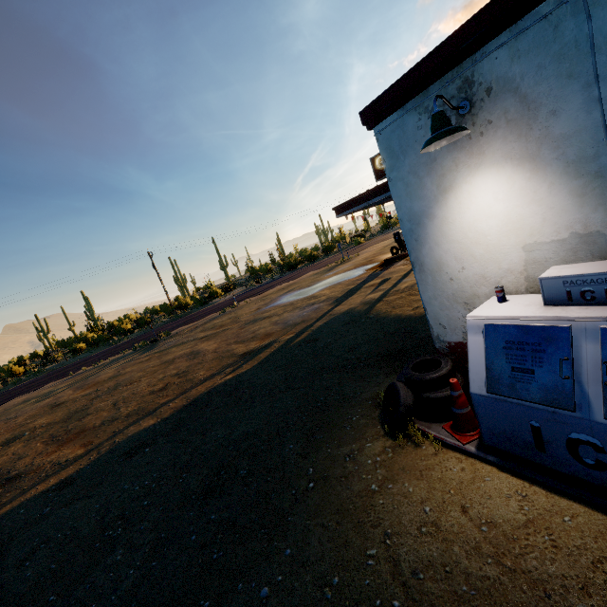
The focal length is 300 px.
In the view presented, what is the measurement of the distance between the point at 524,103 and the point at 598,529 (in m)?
3.68

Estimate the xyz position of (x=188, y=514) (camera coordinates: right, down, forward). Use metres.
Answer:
(-1.71, 3.12, 4.49)

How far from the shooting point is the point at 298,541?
344 cm

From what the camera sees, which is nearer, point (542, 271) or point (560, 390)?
point (560, 390)

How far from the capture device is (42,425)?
1198 centimetres

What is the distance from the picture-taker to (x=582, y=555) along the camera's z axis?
2336mm

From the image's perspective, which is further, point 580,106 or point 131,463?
point 131,463

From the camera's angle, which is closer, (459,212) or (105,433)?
(459,212)

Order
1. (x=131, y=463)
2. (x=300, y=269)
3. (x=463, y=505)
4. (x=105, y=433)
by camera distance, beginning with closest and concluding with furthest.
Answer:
(x=463, y=505) < (x=131, y=463) < (x=105, y=433) < (x=300, y=269)

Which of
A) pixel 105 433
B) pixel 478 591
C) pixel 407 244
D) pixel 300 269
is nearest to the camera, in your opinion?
pixel 478 591

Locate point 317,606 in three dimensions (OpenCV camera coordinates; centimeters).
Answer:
(12, 273, 273)

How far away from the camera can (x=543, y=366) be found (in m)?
2.73

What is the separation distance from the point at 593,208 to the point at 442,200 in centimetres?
142

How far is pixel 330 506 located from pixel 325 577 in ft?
2.50

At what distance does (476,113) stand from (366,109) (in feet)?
4.74

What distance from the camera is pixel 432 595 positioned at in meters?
2.48

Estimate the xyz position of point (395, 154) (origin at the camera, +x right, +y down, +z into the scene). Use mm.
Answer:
(1224, -1976, 4016)

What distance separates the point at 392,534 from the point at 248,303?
22261 millimetres

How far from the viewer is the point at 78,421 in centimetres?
1079

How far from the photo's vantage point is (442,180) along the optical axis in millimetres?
3654

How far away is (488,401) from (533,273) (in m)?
1.45

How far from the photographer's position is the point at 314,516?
12.0 ft

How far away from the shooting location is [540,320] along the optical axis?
8.98 ft
